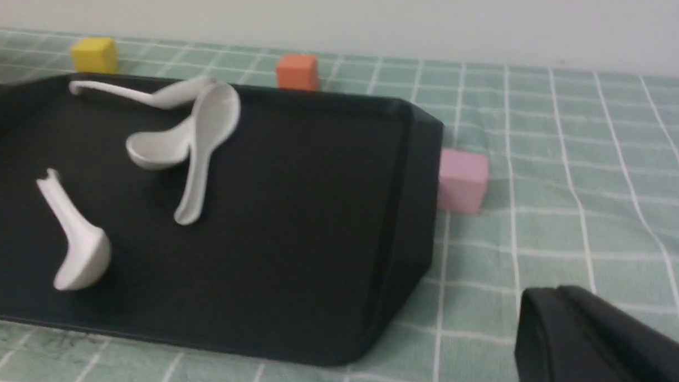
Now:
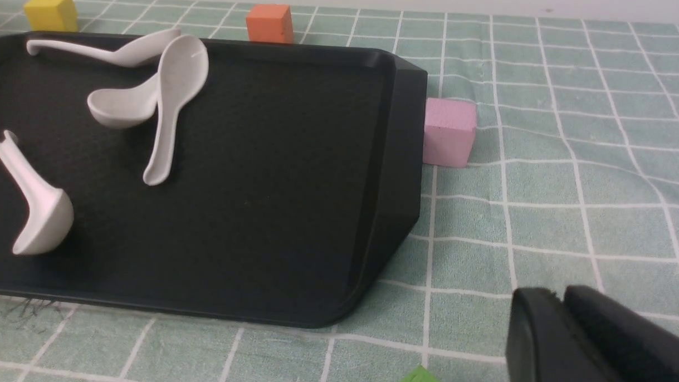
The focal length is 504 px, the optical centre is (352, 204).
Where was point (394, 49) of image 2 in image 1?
[413, 97]
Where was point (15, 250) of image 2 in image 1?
[58, 285]
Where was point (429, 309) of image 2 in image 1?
[439, 353]
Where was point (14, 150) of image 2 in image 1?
[58, 188]
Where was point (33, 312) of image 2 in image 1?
[70, 343]
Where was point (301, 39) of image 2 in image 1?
[324, 86]
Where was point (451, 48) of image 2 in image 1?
[467, 97]
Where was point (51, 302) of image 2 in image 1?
[87, 334]
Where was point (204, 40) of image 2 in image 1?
[236, 87]
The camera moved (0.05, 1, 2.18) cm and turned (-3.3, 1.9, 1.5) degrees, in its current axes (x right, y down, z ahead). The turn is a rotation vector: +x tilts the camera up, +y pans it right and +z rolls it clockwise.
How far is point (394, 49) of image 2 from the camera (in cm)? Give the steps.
In image 1: (413, 97)
Lens distortion: small
Corrected for the turn = (413, 97) rotated by (3.3, -1.9, -1.5) degrees = (394, 65)
Parallax in y = 65 − 49 = 16 px
Pixels from centre = 65 − 204 = -139 px
Depth = (focal length × move down − pixels from centre × move ahead) ÷ parallax = (504 × 1 − (-139) × 2.18) ÷ 16 = (504 − (-303.02)) ÷ 16 = 807.02 ÷ 16 = 50.4 cm
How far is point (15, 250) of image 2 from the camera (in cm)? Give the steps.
In image 1: (58, 285)
Lens distortion: small
Corrected for the turn = (58, 285) rotated by (3.3, -1.9, -1.5) degrees = (40, 265)
Parallax in x = 40 − 15 = 25 px
Pixels from centre = 40 − 352 = -312 px
Depth = (focal length × move right − pixels from centre × move ahead) ÷ parallax = (504 × 0.05 − (-312) × 2.18) ÷ 25 = (25.2 − (-680.16)) ÷ 25 = 705.36 ÷ 25 = 28.2 cm
